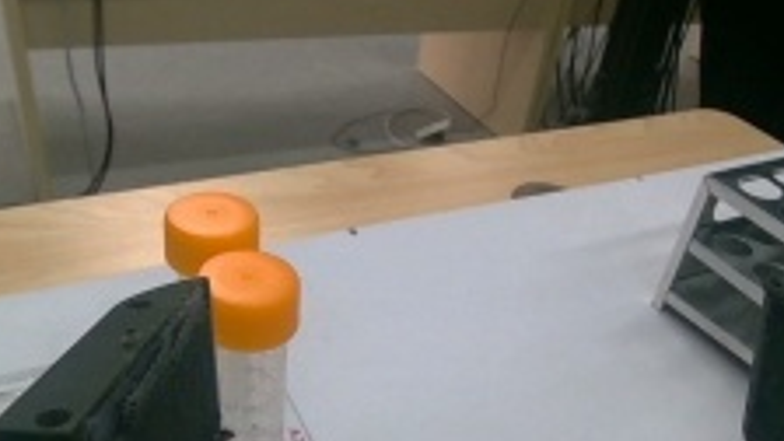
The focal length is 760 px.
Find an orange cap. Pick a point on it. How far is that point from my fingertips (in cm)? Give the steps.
Where the fingertips would meet: at (472, 328), depth ≈ 11.2 cm
Orange cap: at (253, 278), depth ≈ 15.2 cm
Ahead = object depth - fingertip depth = 15.2 - 11.2 = 4.0 cm
Right of the fingertips ≈ -4.0 cm
Down from the fingertips ≈ -0.9 cm
Total distance = sqrt(ahead^2 + right^2 + down^2) = sqrt(4.0^2 + (-4.0)^2 + (-0.9)^2) = 5.7 cm
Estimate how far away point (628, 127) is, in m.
0.59
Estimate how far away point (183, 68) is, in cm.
219.0
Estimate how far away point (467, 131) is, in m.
2.08
